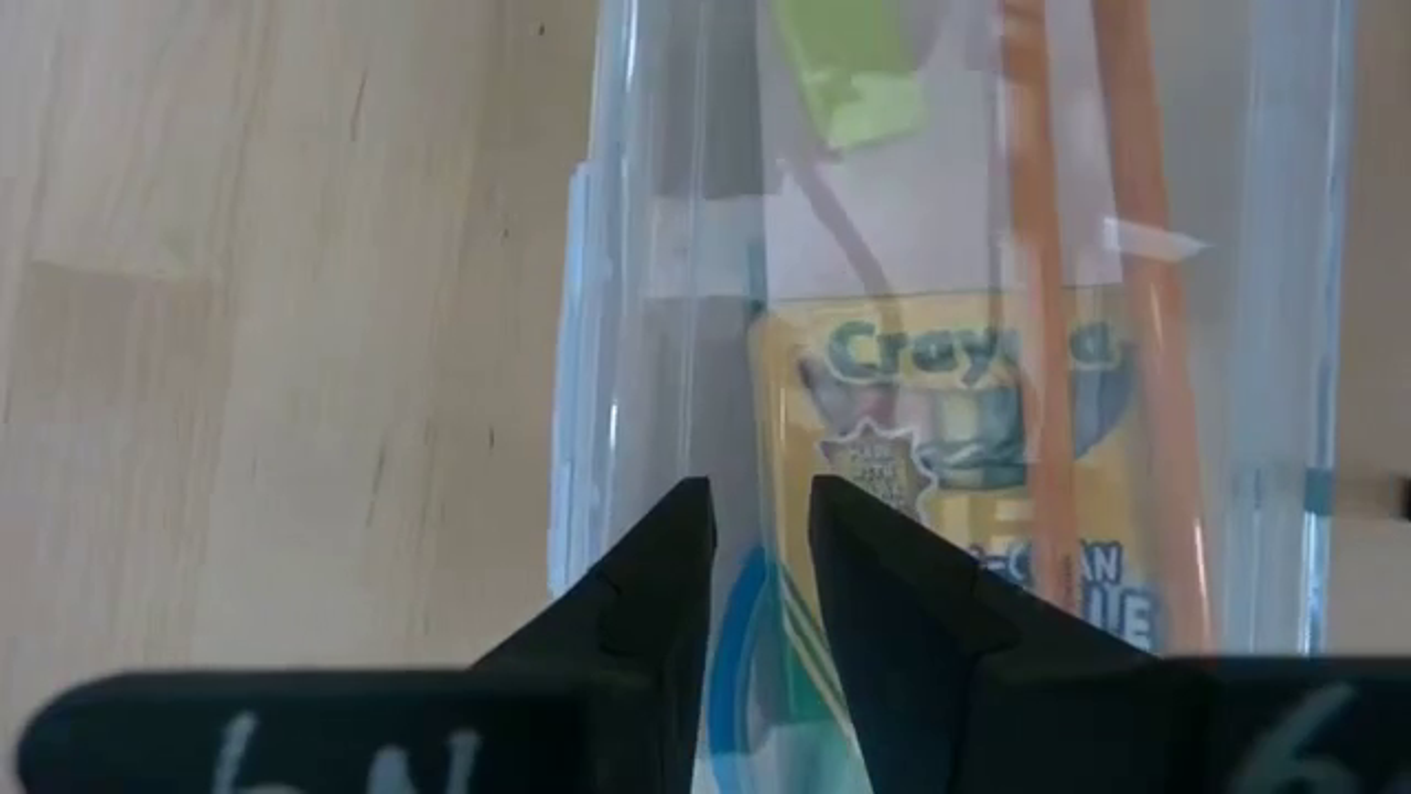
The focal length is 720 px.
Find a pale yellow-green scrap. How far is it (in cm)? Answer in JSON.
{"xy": [836, 65], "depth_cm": 15.2}
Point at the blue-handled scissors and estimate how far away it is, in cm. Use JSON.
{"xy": [737, 640], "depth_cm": 14.5}
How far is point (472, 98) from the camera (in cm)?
14.9
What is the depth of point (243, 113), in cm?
14.8
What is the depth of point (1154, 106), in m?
0.161
